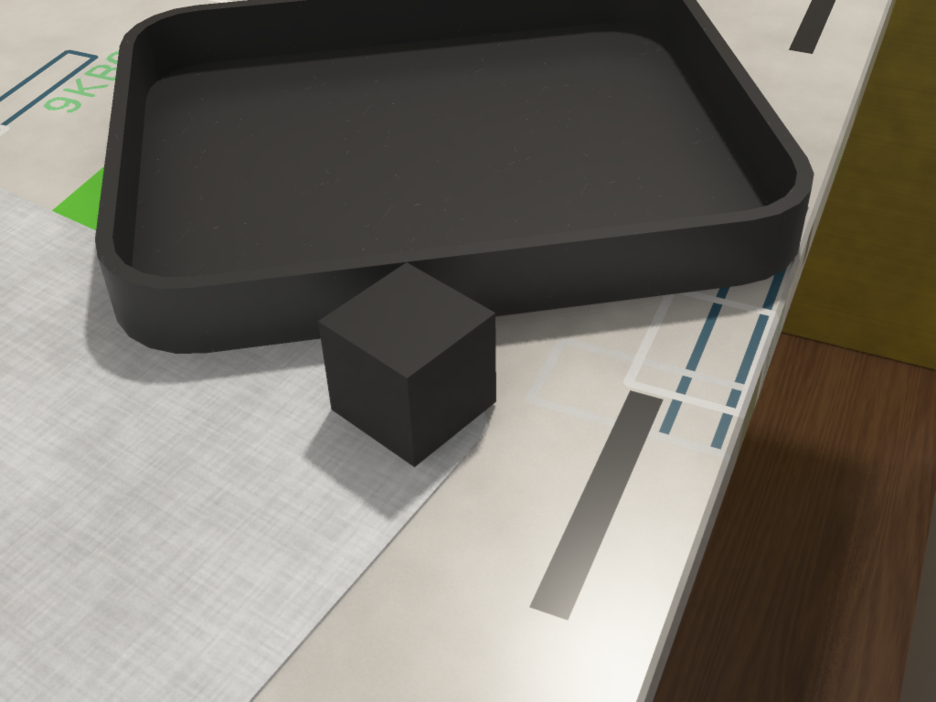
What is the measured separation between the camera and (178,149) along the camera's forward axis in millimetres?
547

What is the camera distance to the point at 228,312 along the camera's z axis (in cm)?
43.2

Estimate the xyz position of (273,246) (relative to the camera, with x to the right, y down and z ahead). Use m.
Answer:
(-0.083, -0.045, 0.488)

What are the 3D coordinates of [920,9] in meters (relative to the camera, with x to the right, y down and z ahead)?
(0.501, -0.379, 1.269)

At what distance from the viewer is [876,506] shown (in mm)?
1394

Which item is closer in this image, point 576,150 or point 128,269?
point 128,269

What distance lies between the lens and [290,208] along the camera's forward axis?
0.508m

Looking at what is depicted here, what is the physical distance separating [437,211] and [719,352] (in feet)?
0.466

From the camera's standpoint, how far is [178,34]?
59.3cm

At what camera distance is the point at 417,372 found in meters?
0.371

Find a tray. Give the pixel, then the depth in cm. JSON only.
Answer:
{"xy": [431, 161], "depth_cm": 53.4}

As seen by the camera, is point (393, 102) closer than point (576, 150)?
No

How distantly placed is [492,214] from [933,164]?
1047mm

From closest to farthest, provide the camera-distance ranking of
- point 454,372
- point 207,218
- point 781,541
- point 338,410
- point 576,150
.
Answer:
point 454,372 → point 338,410 → point 207,218 → point 576,150 → point 781,541

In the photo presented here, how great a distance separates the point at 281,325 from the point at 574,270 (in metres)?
0.116

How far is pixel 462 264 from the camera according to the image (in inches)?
17.13

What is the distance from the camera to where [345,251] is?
0.484m

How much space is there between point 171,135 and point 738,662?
0.924 metres
